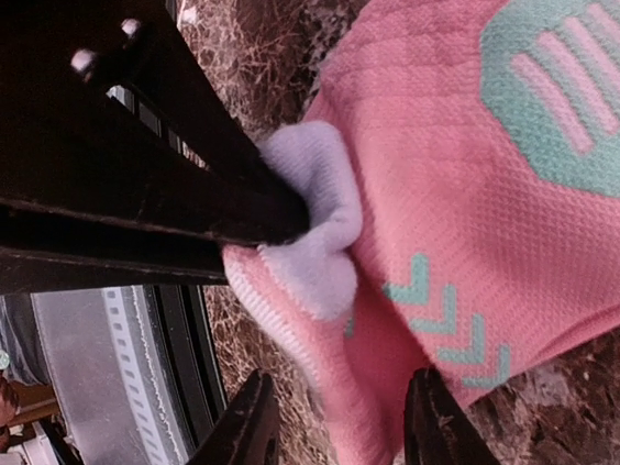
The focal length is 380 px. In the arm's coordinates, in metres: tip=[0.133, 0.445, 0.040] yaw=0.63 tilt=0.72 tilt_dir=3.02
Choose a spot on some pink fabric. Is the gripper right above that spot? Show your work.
Pink fabric: pixel (555, 263)
Spot straight below the gripper: (345, 392)
Offset right in the picture ≈ 0.040 m
Offset up in the picture ≈ 0.031 m
Picture right, in the arm's axes = (cos(yaw), sin(yaw)) = (cos(0.63), sin(0.63)) = (0.808, 0.589)
Picture up, in the arm's axes = (-sin(yaw), cos(yaw)) = (-0.589, 0.808)
Move = offset right × picture right + offset up × picture up = 0.040 × (0.808, 0.589) + 0.031 × (-0.589, 0.808) = (0.014, 0.049) m
New position = tip + move = (0.133, 0.445) + (0.014, 0.049) = (0.147, 0.494) m
Distance to move = √(0.014² + 0.049²) = 0.051 m
Lined up (within 0.02 m)? 0.051 ≥ 0.02, so no
